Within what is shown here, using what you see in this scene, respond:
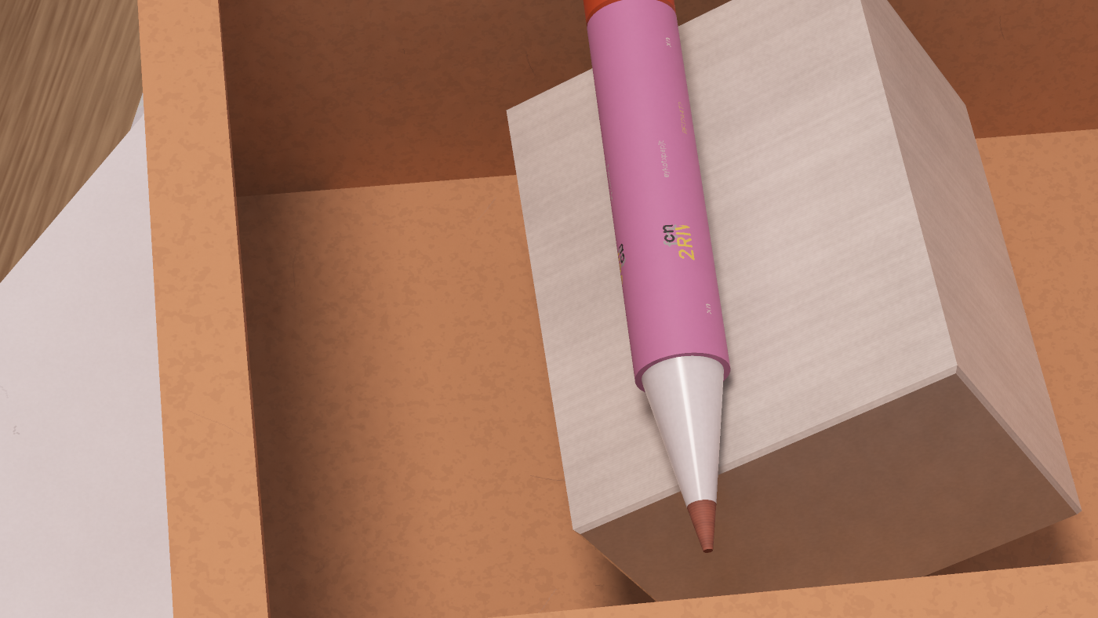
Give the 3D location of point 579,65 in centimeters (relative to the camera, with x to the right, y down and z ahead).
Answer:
(0.6, -4.7, 56.7)

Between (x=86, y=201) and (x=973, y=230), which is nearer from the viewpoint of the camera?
(x=973, y=230)

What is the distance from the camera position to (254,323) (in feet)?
1.85

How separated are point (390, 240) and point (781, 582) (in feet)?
0.39

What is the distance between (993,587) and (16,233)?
120.0 cm

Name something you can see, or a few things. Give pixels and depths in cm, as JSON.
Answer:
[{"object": "box", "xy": [821, 316], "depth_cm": 47.9}]

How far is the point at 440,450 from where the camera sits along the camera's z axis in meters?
0.55

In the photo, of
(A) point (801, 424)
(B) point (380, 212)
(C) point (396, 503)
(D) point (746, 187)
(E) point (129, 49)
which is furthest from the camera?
(E) point (129, 49)

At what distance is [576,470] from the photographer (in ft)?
1.60

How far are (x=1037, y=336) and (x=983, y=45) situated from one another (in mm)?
59

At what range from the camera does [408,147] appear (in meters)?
0.58

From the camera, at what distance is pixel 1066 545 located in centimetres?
53.9

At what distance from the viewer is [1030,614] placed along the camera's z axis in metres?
0.39

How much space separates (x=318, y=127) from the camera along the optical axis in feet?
1.87

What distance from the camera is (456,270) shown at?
57.4 centimetres

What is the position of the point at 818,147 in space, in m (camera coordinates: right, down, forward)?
(0.046, -0.027, 0.497)

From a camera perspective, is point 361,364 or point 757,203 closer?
point 757,203

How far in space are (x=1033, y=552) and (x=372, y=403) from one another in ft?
0.41
